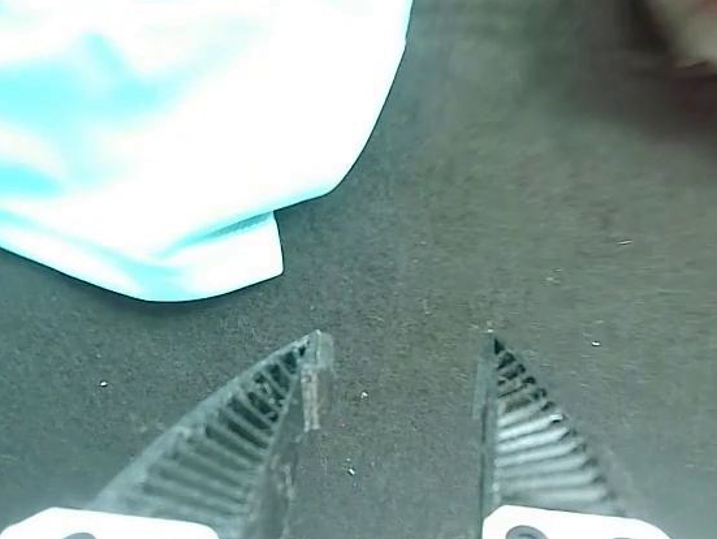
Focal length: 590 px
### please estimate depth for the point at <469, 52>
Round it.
Approximately 0.20 m.

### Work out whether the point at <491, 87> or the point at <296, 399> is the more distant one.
The point at <491, 87>.

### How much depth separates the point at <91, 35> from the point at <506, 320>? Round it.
Approximately 0.04 m.

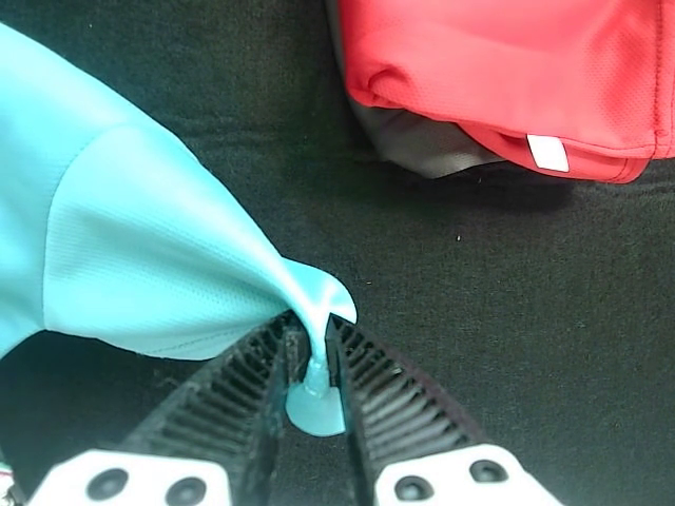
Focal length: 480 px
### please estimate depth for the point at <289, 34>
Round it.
Approximately 0.22 m.

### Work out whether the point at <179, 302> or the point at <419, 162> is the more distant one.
The point at <419, 162>.

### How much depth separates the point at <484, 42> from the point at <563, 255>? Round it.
Approximately 0.09 m.

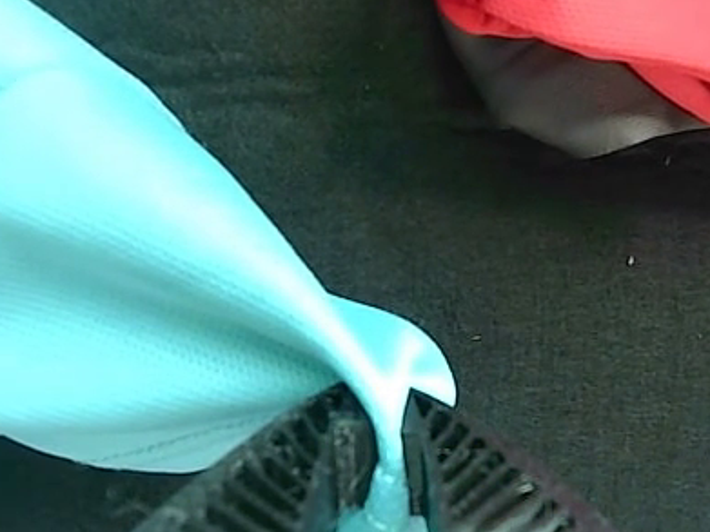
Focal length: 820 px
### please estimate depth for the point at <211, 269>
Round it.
Approximately 0.13 m.

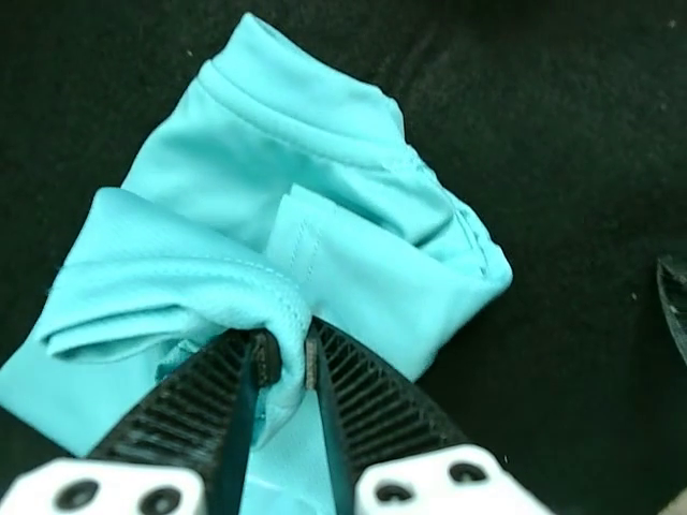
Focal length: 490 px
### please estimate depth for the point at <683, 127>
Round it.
Approximately 0.17 m.

